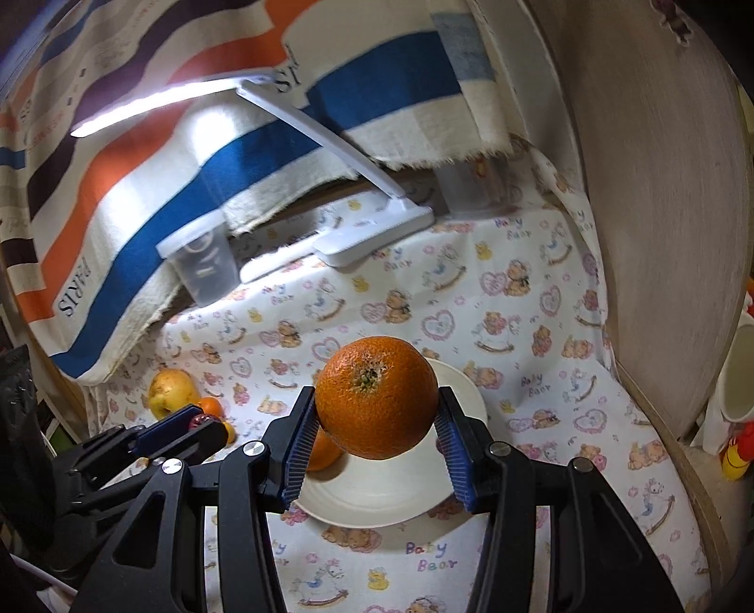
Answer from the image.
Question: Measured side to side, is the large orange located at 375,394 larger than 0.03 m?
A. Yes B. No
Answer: A.

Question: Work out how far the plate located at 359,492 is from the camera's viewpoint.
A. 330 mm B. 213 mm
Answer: B.

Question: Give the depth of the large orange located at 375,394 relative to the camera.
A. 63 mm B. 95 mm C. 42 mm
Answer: B.

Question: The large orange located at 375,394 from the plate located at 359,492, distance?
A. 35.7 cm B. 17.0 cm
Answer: B.

